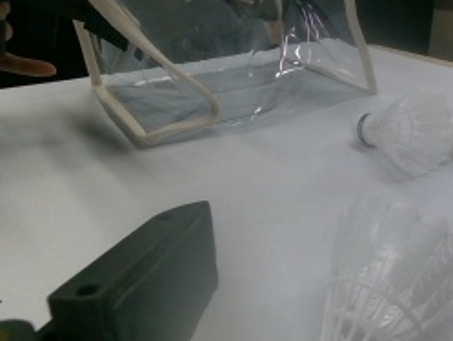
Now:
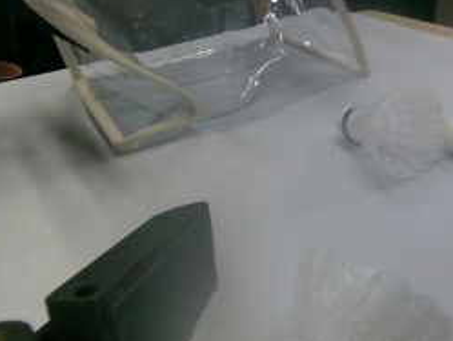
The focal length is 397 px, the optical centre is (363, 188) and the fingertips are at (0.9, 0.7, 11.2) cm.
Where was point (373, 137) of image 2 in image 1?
[389, 137]
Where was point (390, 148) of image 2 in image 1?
[402, 150]
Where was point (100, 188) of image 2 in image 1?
[127, 176]
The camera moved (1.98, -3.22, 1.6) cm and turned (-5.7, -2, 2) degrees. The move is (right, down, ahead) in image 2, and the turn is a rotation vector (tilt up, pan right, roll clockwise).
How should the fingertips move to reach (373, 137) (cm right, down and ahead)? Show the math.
In image 1: (389, 137)
Lens distortion: small
Corrected for the turn = (389, 137) rotated by (5.7, 2, -2) degrees = (401, 95)
Shift in y = 95 − 137 = -42 px
Pixels from centre = 95 − 188 = -93 px
Depth = (focal length × move down − pixels from centre × move ahead) ÷ shift = (397 × (-3.22) − (-93) × 1.6) ÷ (-42) = (-1278.34 − (-148.8)) ÷ (-42) = -1129.54 ÷ (-42) = 26.9 cm
Right of the camera = (x − centre x) × depth ÷ focal length = (373 − 363) × 26.9 ÷ 397 = 0.7 cm
Down from the camera = (y − centre y) × depth ÷ focal length = (137 − 188) × 26.9 ÷ 397 = -3.5 cm
Offset = (right, down, depth) − fingertips = (0.7, -3.5, 26.9) − (0.9, 0.7, 11.2) = (-0.2, -4.2, 15.7) cm
If I closed now, would that point be between the fingertips? no
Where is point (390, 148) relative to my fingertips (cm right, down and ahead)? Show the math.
In image 1: (402, 150)
Lens distortion: small
Corrected for the turn = (402, 150) rotated by (5.7, 2, -2) degrees = (415, 108)
Shift in y = 108 − 148 = -40 px
Pixels from centre = 108 − 188 = -80 px
Depth = (focal length × move down − pixels from centre × move ahead) ÷ shift = (397 × (-3.22) − (-80) × 1.6) ÷ (-40) = (-1278.34 − (-128)) ÷ (-40) = -1150.34 ÷ (-40) = 28.8 cm
Right of the camera = (x − centre x) × depth ÷ focal length = (390 − 363) × 28.8 ÷ 397 = 2.0 cm
Down from the camera = (y − centre y) × depth ÷ focal length = (148 − 188) × 28.8 ÷ 397 = -2.9 cm
Offset = (right, down, depth) − fingertips = (2.0, -2.9, 28.8) − (0.9, 0.7, 11.2) = (1.1, -3.6, 17.6) cm
If I closed now, would that point be between the fingertips? no
